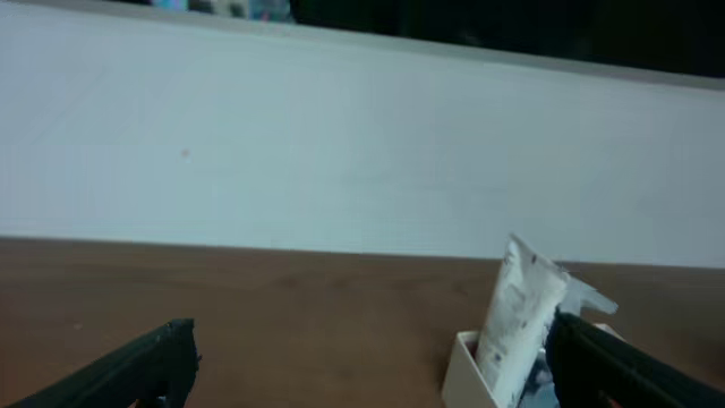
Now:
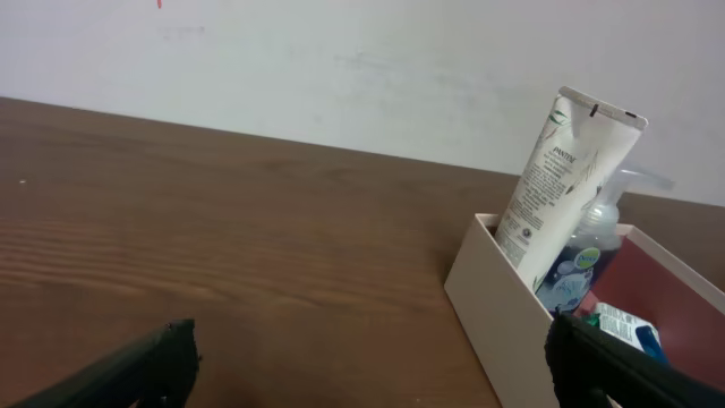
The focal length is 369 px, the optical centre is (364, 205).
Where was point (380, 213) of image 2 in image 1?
[381, 321]
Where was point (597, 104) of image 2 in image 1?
[535, 255]
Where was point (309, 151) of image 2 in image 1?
[316, 260]
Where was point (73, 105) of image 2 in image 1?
[111, 240]
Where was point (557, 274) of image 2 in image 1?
[537, 383]
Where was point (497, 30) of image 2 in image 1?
[470, 144]
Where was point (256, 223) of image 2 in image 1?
[271, 347]
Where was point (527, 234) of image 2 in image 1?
[498, 358]
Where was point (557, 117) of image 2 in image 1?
[510, 258]
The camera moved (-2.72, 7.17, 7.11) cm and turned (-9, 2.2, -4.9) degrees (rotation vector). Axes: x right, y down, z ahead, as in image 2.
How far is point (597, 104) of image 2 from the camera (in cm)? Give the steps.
Match in image 1: (535, 255)
Lens distortion: small
Without the rotation = (535, 255) rotated by (9, -2.2, 4.9) degrees = (514, 210)
Parallax in y = 210 − 104 = 106 px
Pixels from centre = 210 − 205 = 5 px
Depth = (focal length × move down − pixels from centre × move ahead) ÷ parallax = (369 × 7.17 − 5 × 7.11) ÷ 106 = (2645.73 − 35.55) ÷ 106 = 2610.18 ÷ 106 = 24.6 cm
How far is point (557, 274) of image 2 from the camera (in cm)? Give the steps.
Match in image 1: (537, 383)
Lens distortion: small
Without the rotation = (537, 383) rotated by (9, -2.2, 4.9) degrees = (498, 326)
Parallax in x = 498 − 557 = -59 px
Pixels from centre = 498 − 364 = 134 px
Depth = (focal length × move right − pixels from centre × move ahead) ÷ parallax = (369 × (-2.72) − 134 × 7.11) ÷ (-59) = (-1003.68 − 952.74) ÷ (-59) = -1956.42 ÷ (-59) = 33.2 cm
